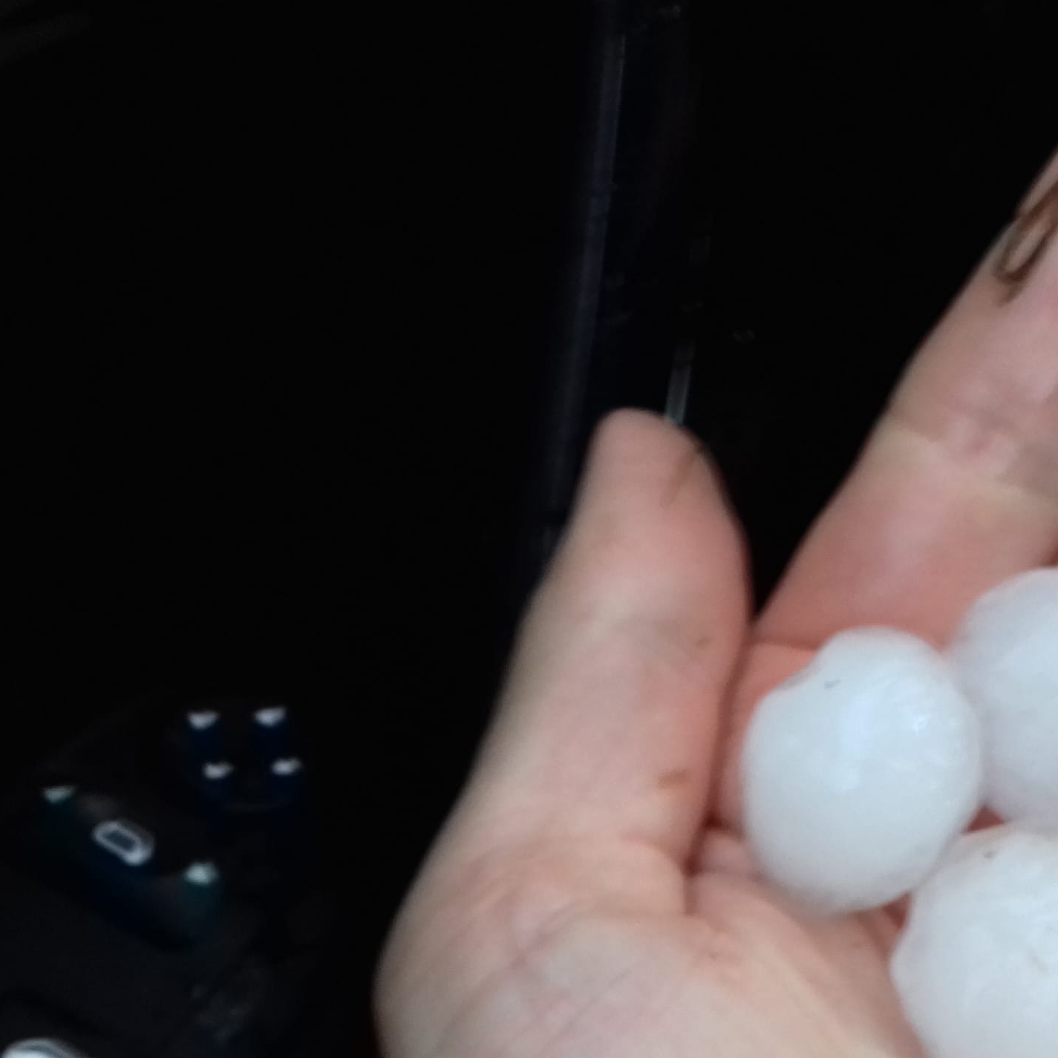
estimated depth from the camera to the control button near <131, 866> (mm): 431
